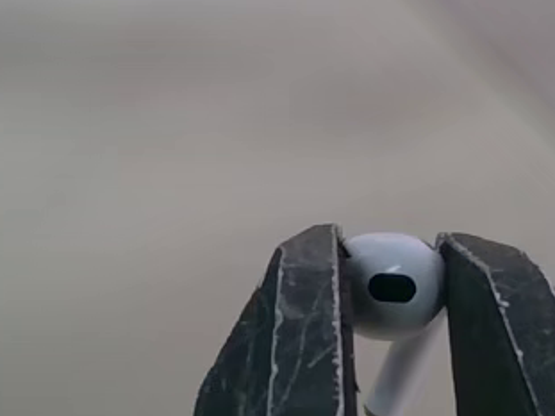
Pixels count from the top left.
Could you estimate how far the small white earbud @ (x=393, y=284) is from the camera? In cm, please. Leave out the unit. 9.4
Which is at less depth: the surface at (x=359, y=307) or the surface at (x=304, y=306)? surface at (x=304, y=306)
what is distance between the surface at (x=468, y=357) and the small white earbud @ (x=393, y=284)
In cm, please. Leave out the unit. 1.6
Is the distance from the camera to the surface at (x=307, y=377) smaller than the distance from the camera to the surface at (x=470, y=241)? Yes
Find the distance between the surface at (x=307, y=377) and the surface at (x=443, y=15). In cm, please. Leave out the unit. 25.1
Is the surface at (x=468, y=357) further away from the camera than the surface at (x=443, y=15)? No
